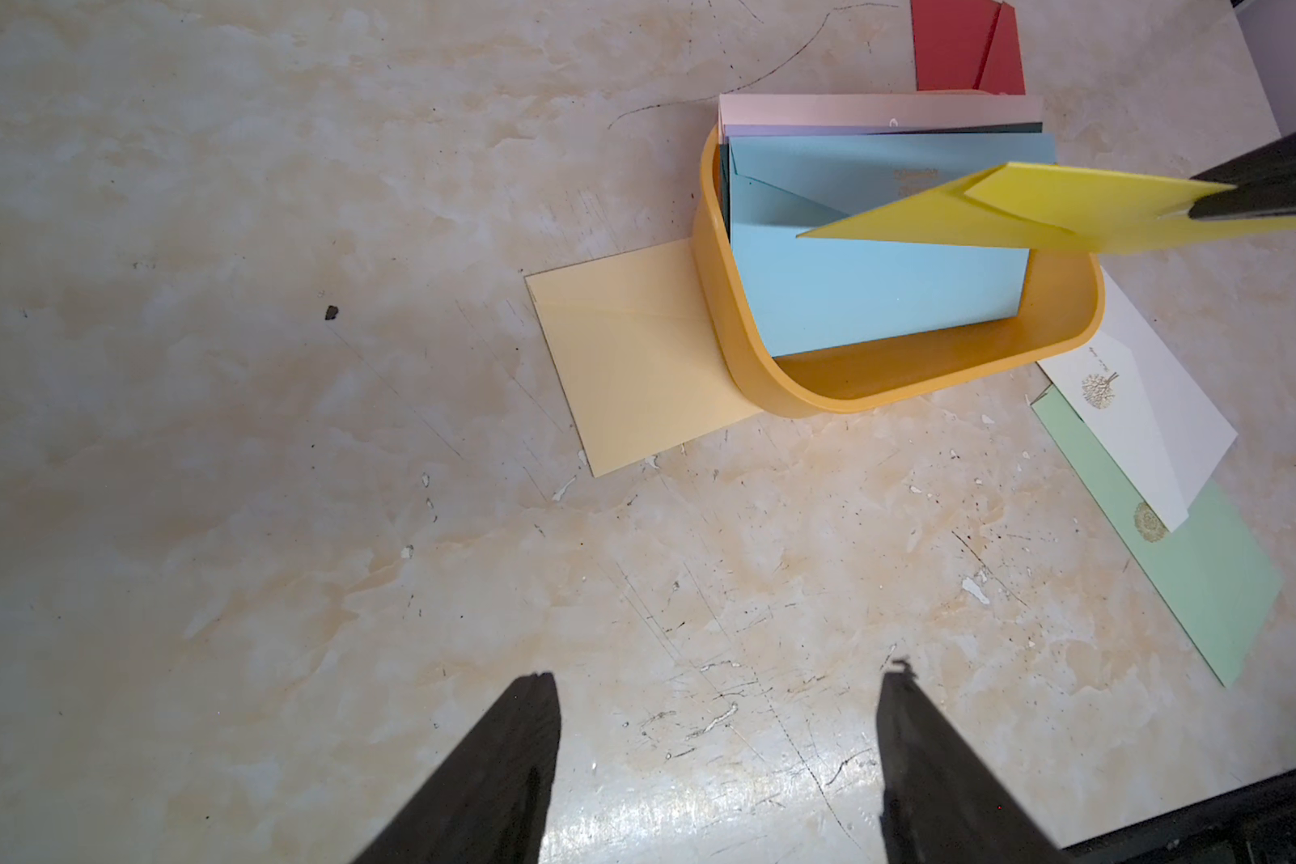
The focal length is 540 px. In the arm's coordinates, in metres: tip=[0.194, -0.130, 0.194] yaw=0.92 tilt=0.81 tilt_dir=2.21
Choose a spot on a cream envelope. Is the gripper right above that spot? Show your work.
Cream envelope: pixel (637, 356)
Where the gripper would land: (596, 627)
Gap right in the picture ≈ 0.015 m
Gap up in the picture ≈ 0.134 m
Picture right, in the arm's axes = (cos(yaw), sin(yaw)) = (cos(0.92), sin(0.92)) = (0.606, 0.796)
Picture up, in the arm's axes = (-sin(yaw), cos(yaw)) = (-0.796, 0.606)
Move = gap right × picture right + gap up × picture up = 0.015 × (0.606, 0.796) + 0.134 × (-0.796, 0.606) = (-0.098, 0.093) m
Target = tip + move = (0.194, -0.130) + (-0.098, 0.093) = (0.096, -0.037) m
Distance to move = √((-0.098)² + 0.093²) = 0.135 m
Lined up (within 0.02 m)? 0.135 ≥ 0.02, so no
